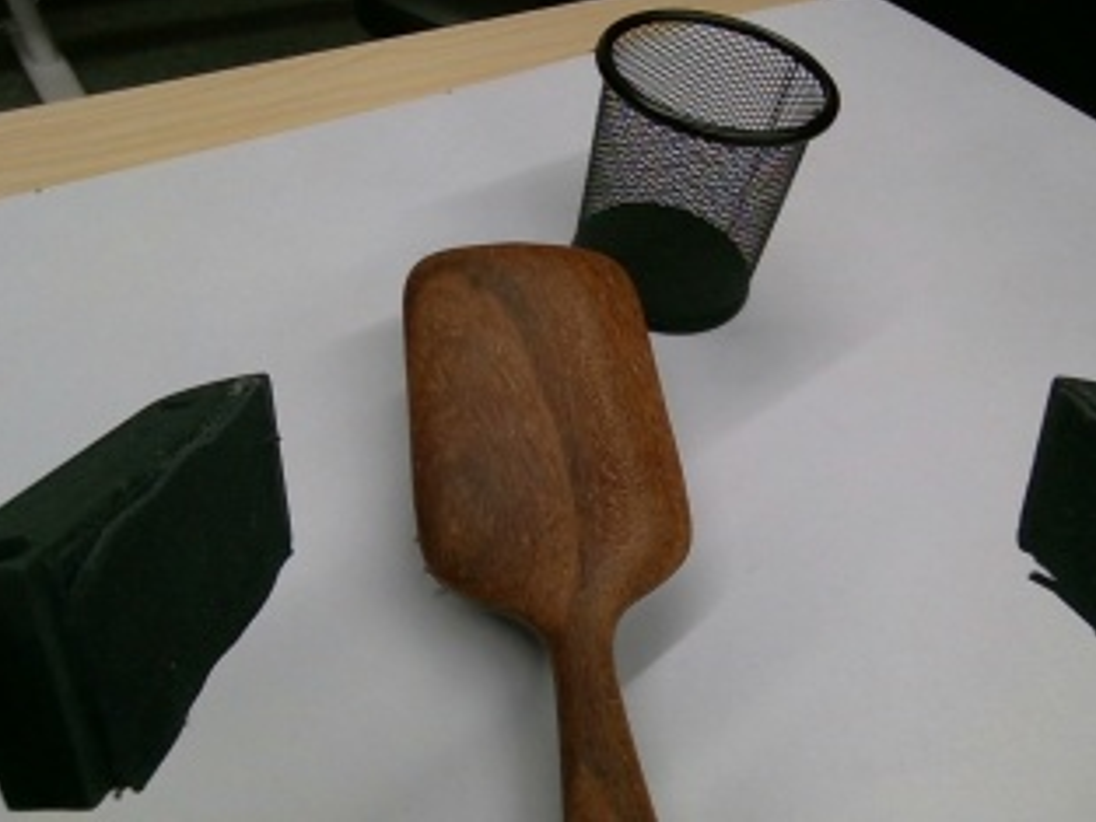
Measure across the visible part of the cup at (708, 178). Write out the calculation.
True size ≈ 7.7 cm
Opposite edges: (596, 123), (778, 213)
Size in pixels = √((778 − 596)² + (213 − 123)²) = 203 px
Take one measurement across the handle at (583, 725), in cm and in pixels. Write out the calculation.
True size ≈ 1.8 cm
Opposite edges: (557, 728), (627, 721)
Size in pixels = √((627 − 557)² + (728 − 721)²) = 70 px
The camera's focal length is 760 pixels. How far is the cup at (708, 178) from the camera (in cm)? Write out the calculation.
Distance = focal length × true size / size in pixels = 760 × 7.7 / 203 = 28.8 cm
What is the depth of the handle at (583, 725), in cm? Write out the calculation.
Distance = focal length × true size / size in pixels = 760 × 1.8 / 70 = 19.5 cm
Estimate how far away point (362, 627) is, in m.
0.226
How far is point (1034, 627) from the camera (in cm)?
26.4
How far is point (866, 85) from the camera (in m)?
0.502
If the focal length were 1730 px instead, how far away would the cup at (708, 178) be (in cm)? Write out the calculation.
Distance = focal length × true size / size in pixels = 1730 × 7.7 / 203 = 65.6 cm
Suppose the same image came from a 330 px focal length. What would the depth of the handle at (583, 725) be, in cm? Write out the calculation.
Distance = focal length × true size / size in pixels = 330 × 1.8 / 70 = 8.5 cm
